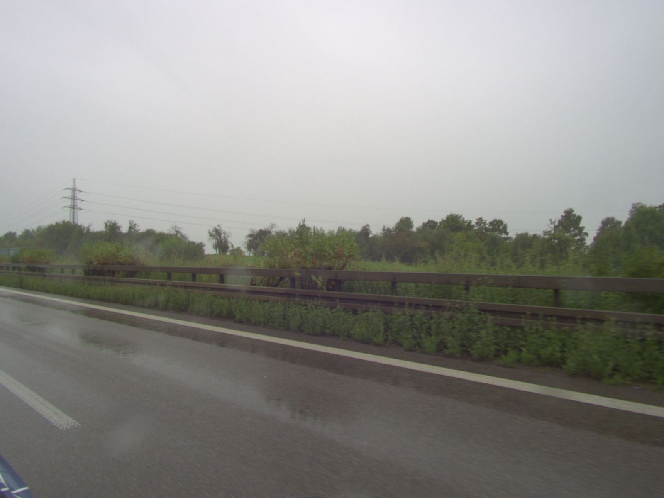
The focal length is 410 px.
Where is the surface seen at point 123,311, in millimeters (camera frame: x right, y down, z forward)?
(-5654, 1653, 10998)

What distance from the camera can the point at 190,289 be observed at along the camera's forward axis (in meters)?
11.3

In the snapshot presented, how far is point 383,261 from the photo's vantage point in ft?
28.9

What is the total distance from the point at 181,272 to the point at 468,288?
8146 mm

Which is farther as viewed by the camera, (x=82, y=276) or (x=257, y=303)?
(x=82, y=276)

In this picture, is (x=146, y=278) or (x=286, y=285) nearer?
(x=286, y=285)

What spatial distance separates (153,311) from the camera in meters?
11.4

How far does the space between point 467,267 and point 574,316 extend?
1857mm

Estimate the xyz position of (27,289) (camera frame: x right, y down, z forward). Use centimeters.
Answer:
(-1434, 183, 1895)

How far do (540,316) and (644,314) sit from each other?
1109mm

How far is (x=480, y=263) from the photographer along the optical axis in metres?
7.10

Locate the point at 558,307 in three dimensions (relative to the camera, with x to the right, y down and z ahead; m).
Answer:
(3.29, 0.83, 6.16)

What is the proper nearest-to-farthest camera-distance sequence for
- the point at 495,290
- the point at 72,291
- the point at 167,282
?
the point at 495,290 → the point at 167,282 → the point at 72,291

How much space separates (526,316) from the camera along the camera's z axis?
5.95 metres

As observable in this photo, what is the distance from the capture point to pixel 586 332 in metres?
5.41

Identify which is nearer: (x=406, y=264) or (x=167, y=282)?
(x=406, y=264)

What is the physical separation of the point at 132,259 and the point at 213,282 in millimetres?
4275

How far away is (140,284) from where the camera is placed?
1292cm

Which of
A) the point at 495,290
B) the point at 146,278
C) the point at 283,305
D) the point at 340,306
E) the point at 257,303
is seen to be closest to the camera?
the point at 495,290

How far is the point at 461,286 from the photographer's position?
7290 millimetres

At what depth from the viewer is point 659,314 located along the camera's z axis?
5132 mm

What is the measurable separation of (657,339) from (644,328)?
183 millimetres

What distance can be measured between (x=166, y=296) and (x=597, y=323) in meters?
9.92
